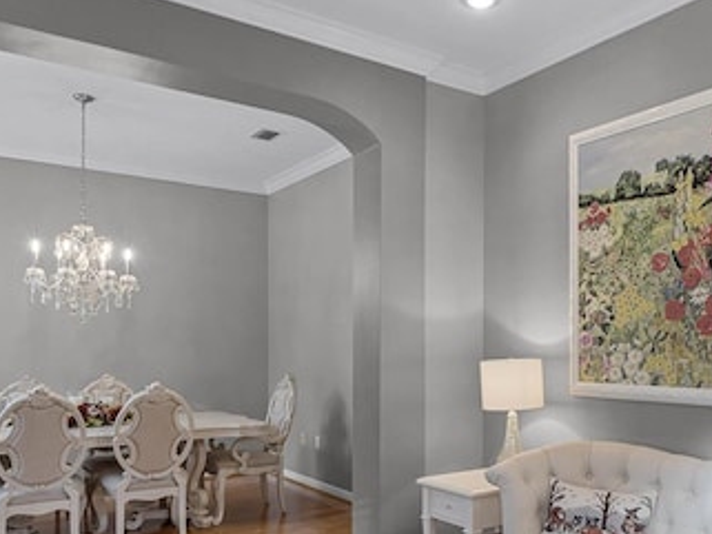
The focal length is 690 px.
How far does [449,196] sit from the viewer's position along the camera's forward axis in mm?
4407

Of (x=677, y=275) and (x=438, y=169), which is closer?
(x=677, y=275)

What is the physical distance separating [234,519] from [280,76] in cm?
347

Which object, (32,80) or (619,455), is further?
(32,80)

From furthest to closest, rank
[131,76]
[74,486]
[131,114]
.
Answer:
[131,114], [74,486], [131,76]

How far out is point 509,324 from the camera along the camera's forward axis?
4.21m

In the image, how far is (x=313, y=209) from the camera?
6.89 meters

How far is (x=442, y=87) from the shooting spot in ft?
14.6

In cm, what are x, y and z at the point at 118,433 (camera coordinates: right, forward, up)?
(-156, 479, -113)

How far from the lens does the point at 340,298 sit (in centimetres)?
636

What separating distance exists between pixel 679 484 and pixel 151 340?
18.0ft

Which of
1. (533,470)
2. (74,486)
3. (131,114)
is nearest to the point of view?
(533,470)

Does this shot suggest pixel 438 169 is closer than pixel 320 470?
Yes

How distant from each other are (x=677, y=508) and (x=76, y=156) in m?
5.97

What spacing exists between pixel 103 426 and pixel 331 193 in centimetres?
280

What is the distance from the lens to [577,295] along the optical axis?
12.1ft

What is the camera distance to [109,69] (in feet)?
12.1

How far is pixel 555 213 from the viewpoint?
3939mm

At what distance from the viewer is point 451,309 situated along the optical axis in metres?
4.32

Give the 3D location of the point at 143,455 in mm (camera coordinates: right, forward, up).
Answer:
(-1421, 4826, -1296)

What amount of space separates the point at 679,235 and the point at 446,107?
1837mm

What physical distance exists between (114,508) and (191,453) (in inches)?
25.7

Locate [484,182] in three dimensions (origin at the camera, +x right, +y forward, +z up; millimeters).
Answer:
(859, 4533, 545)
